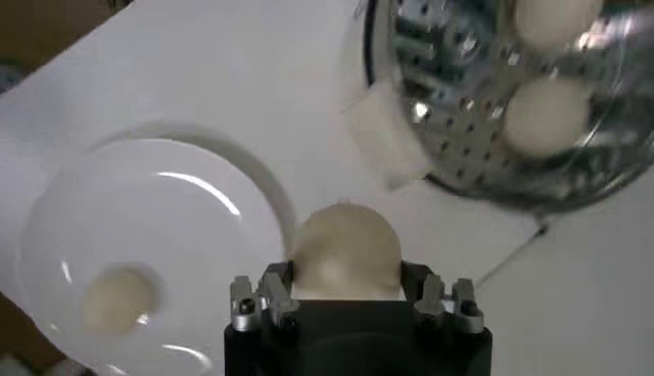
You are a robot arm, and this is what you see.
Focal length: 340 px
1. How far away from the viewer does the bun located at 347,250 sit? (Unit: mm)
about 207 mm
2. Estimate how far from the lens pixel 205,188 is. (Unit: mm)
about 438 mm
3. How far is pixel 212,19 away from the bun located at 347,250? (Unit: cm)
about 35.9 cm
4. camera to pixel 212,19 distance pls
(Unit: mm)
about 413 mm
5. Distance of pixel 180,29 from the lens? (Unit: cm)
about 40.8 cm
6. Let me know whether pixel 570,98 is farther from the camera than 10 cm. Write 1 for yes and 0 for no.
1
